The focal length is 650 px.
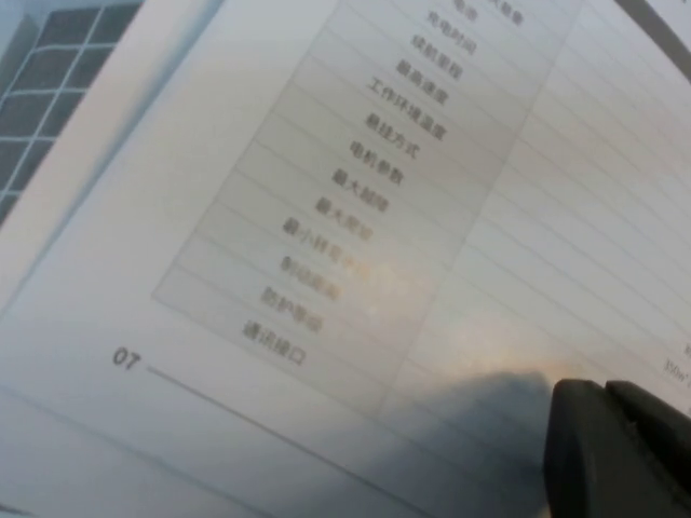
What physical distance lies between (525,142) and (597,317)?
0.119 ft

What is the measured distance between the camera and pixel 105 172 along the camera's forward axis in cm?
9.5

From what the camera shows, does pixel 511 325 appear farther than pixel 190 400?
Yes

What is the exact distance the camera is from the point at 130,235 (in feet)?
0.309

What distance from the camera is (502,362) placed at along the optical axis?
11.6 cm

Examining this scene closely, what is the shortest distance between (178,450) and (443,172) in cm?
6.3

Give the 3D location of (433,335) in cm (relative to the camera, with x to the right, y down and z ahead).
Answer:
(1.6, 1.1, 11.0)

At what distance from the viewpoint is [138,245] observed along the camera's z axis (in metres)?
0.094

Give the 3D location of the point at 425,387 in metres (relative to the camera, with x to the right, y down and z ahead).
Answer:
(0.014, 0.020, 0.109)

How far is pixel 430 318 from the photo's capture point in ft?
0.363

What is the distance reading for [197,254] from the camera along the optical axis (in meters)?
0.097

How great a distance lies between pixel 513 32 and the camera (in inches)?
4.95

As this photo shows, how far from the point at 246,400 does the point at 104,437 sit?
0.020 m

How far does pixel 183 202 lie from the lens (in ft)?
0.319

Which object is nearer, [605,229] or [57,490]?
[57,490]

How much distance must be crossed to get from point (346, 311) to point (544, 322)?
4.0 cm

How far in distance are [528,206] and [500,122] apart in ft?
0.054

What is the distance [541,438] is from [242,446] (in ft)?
0.181

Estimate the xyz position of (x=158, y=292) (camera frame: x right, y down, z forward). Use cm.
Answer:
(-2.6, 0.4, 9.4)

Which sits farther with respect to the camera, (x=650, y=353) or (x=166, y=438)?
(x=650, y=353)

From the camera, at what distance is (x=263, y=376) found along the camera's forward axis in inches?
3.87
